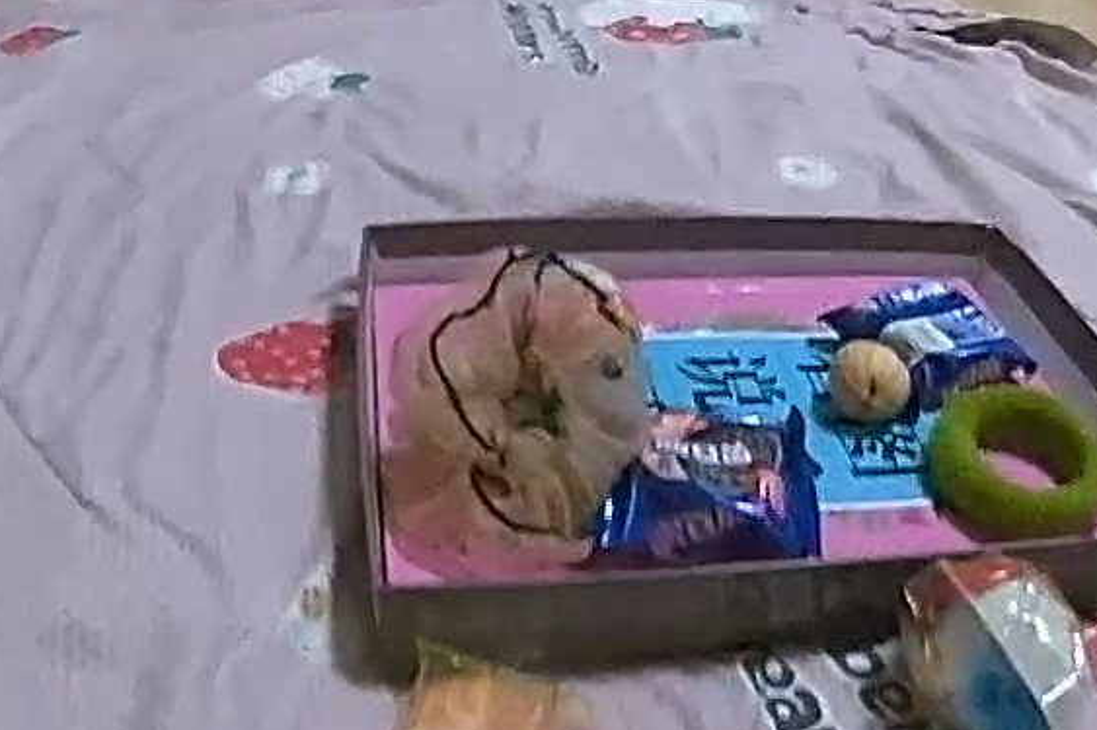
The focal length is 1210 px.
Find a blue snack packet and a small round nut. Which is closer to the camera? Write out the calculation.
Blue snack packet: at (718, 491), depth: about 39.1 cm
Small round nut: at (868, 376), depth: about 45.2 cm
Comparison: 39.1 < 45.2
Closer to the camera: blue snack packet
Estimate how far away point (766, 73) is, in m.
0.737
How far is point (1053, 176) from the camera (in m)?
0.655
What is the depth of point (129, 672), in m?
0.341
